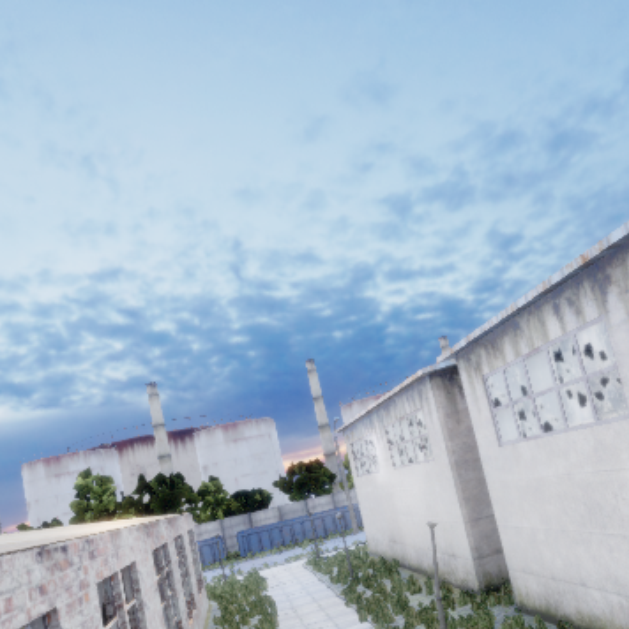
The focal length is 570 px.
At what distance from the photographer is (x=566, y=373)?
17.6m

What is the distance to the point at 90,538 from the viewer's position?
881cm

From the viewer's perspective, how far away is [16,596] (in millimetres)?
5555

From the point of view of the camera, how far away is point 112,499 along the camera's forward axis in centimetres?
5628

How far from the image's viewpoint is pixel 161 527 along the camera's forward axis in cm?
1718

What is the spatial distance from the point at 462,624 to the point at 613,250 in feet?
37.0

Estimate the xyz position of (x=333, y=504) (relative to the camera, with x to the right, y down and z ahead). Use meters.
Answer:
(2.06, 20.33, 57.18)

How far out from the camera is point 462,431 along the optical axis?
1936cm

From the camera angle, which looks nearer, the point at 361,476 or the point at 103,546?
the point at 103,546

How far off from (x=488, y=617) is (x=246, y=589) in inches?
735

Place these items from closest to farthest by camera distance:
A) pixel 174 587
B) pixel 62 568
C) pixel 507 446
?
pixel 62 568 < pixel 507 446 < pixel 174 587

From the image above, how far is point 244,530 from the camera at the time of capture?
52.7 metres

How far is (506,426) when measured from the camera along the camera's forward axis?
1672 centimetres

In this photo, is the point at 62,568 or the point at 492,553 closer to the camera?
the point at 62,568

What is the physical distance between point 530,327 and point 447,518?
32.0 ft

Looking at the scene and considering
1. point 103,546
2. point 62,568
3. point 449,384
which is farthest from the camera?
point 449,384

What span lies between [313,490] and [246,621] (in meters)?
38.7

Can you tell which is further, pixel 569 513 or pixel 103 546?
pixel 569 513

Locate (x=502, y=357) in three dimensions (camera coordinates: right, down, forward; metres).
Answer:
(5.04, 1.24, 14.59)

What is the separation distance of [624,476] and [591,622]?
14.0ft

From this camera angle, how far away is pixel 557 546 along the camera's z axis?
12791 millimetres

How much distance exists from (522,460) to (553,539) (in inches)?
85.5

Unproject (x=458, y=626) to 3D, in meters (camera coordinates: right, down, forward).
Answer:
(4.20, 9.14, 14.88)
